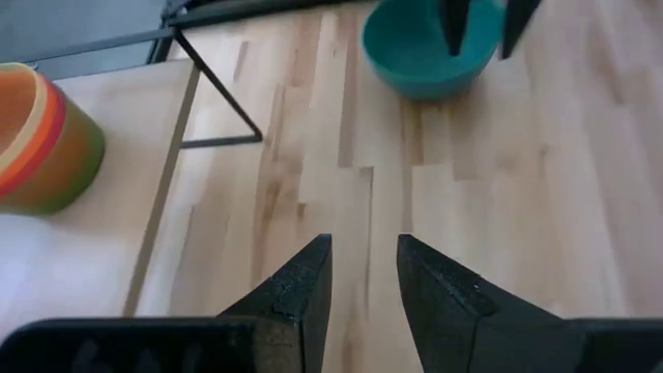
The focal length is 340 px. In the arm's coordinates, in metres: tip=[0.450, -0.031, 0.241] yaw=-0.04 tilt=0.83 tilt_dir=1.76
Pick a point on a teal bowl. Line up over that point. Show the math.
Teal bowl: at (425, 47)
Going straight down, the gripper lands at: (406, 317)
Error right in the picture ≈ 0.055 m
Error up in the picture ≈ 0.321 m
Picture right, in the arm's axes = (cos(yaw), sin(yaw)) = (cos(-0.04), sin(-0.04)) = (0.999, -0.040)
Picture up, in the arm's axes = (-sin(yaw), cos(yaw)) = (0.040, 0.999)
Move = error right * picture right + error up * picture up = 0.055 * (0.999, -0.040) + 0.321 * (0.040, 0.999) = (0.068, 0.318) m
Goal = tip + move = (0.450, -0.031) + (0.068, 0.318) = (0.518, 0.287) m
Length of the move = sqrt(0.068^2 + 0.318^2) = 0.325 m
Lined up already (within 0.02 m)? 0.325 >= 0.02, so no
